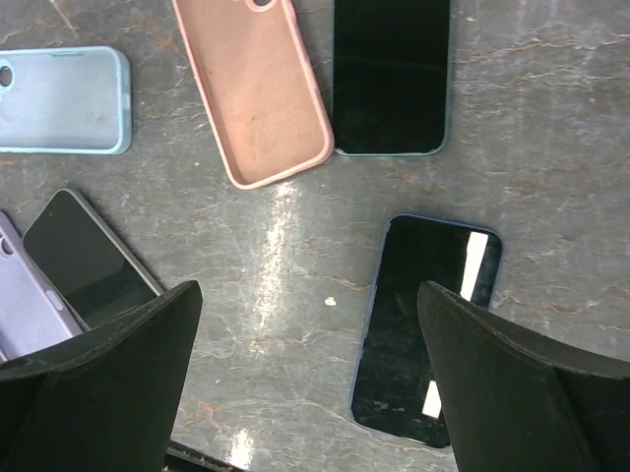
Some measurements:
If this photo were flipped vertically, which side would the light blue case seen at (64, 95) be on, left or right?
left

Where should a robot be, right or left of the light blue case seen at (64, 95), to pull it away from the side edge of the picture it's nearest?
right

